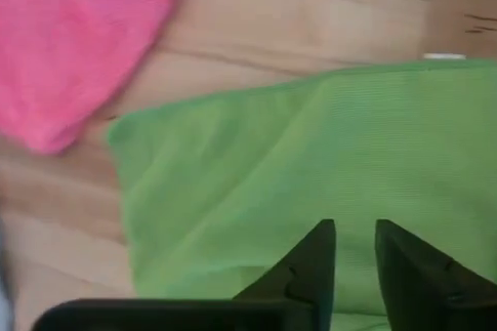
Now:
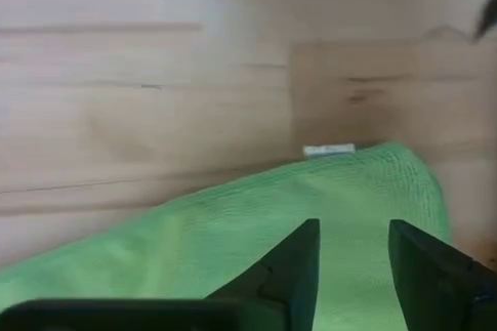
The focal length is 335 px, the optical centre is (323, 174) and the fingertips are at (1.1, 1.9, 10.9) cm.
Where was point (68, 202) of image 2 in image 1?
[261, 60]
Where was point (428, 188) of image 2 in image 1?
out of view
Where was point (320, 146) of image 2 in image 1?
[439, 53]
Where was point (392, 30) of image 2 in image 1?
out of view
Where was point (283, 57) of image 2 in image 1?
out of view
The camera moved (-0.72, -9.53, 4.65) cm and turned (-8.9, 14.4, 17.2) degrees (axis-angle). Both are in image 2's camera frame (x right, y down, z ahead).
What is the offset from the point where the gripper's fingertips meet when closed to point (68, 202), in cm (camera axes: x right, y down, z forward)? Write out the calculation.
Same point in image 1: (261, 60)
Lens distortion: small
Corrected for the turn = (261, 60) rotated by (8.9, -14.4, -17.2) degrees = (114, 26)
Shift in y = 26 - 202 = -176 px
Pixels from centre = 26 - 174 = -148 px
Depth = (focal length · move down - pixels from centre · move ahead) / shift = (335 · (-9.53) - (-148) · 4.65) / (-176) = (-3192.55 - (-688.2)) / (-176) = -2504.35 / (-176) = 14.2 cm
Right of the camera ≈ -11.0 cm
Down from the camera ≈ 1.2 cm
Offset = (right, down, depth) - fingertips = (-11.0, 1.2, 14.2) - (1.1, 1.9, 10.9) = (-12.1, -0.7, 3.3) cm
If I closed now, would that point be between the fingertips? no
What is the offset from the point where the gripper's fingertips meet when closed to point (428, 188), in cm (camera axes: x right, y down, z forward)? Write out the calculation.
Same point in image 1: out of view, so can't triangulate
Depth by eye ≈ 15.0 cm
Right of the camera = (x - centre x) · depth / focal length = (428 - 323) · 15.0 / 335 = 4.7 cm
Down from the camera = (y - centre y) · depth / focal length = (188 - 174) · 15.0 / 335 = 0.6 cm
Offset = (right, down, depth) - fingertips = (4.7, 0.6, 15.0) - (1.1, 1.9, 10.9) = (3.6, -1.3, 4.1) cm
If I closed now, would that point be between the fingertips? no
